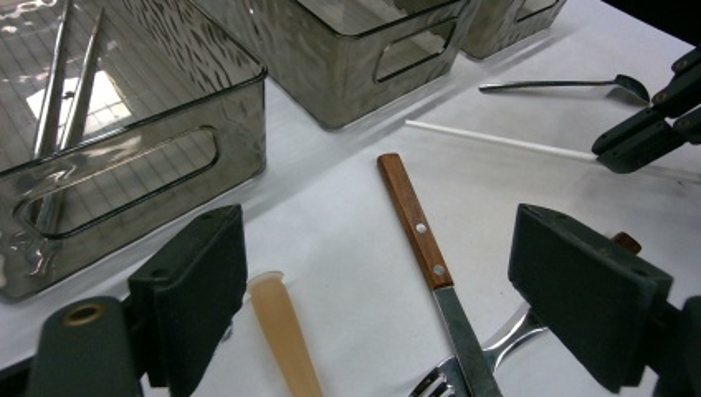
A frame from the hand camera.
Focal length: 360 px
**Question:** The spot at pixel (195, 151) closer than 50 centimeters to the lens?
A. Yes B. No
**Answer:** A

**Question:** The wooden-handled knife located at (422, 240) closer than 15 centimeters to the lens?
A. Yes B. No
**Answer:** B

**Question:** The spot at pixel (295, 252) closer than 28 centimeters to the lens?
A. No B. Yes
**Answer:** B

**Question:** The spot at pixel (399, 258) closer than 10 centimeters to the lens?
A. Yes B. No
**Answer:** B

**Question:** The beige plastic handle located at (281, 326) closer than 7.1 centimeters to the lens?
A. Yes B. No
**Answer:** B

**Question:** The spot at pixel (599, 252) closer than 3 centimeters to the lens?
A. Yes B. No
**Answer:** B

